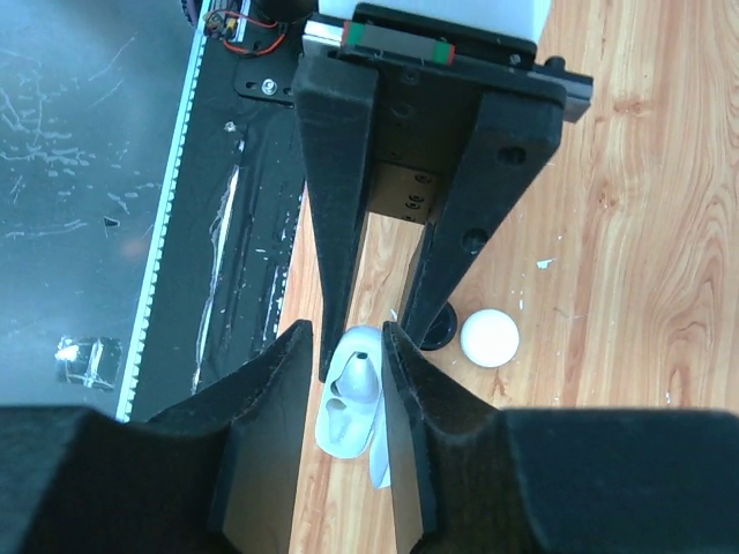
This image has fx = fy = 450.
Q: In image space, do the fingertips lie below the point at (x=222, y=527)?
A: no
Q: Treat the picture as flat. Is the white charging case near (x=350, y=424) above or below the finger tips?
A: below
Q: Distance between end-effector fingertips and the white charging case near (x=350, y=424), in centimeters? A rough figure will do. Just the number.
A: 3
